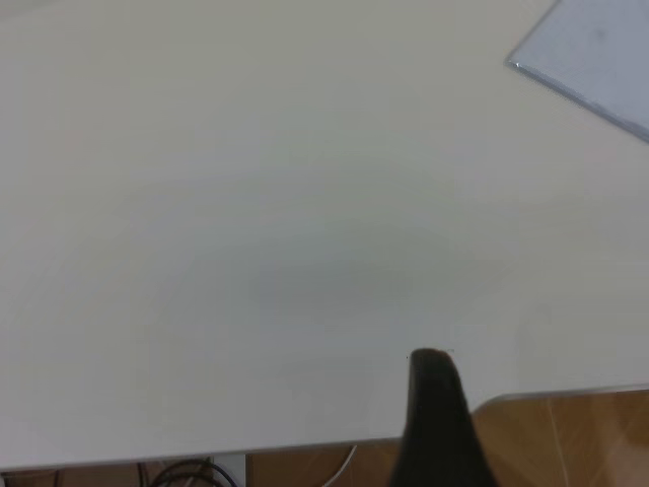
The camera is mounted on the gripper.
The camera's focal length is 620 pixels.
The surface at column 356, row 308 is how far from the surface at column 227, row 102?
A. 9.1 inches
B. 13.1 inches
Answer: A.
Length of the straight line joining the surface at column 472, row 283 and the surface at column 495, row 353?
A. 0.3 inches
B. 0.6 inches
C. 2.3 inches
D. 1.2 inches
Answer: C.
Depth of the surface at column 280, row 187 from the viewer?
A. 29.7 inches
B. 20.9 inches
Answer: B.
